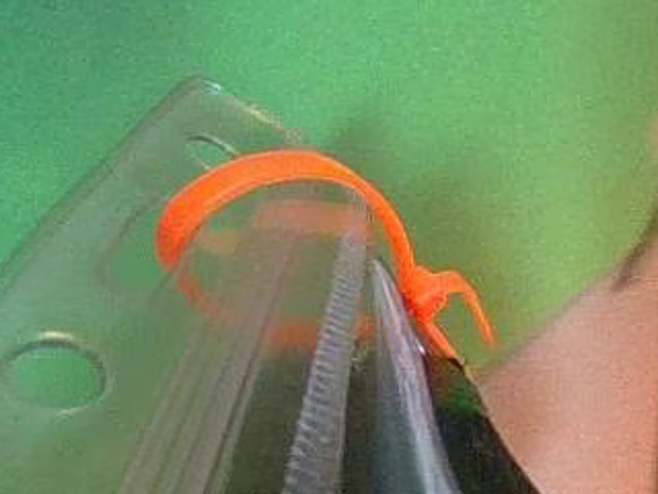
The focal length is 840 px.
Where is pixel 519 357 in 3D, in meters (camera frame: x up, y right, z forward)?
(-0.072, 0.122, 0.545)

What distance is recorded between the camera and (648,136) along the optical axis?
56.6 cm

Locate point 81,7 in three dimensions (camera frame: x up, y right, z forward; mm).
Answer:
(79, -82, 283)

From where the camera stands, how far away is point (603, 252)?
22.72 inches

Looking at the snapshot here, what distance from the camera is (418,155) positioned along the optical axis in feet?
1.376

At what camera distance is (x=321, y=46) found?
35.7cm

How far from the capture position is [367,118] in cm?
38.8

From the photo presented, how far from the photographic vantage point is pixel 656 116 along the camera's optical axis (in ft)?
1.855

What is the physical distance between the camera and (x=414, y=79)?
40.2 centimetres

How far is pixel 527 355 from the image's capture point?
0.552 metres

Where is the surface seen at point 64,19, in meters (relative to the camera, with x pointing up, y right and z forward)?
(0.074, -0.087, 0.280)

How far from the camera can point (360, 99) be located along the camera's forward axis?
1.253ft
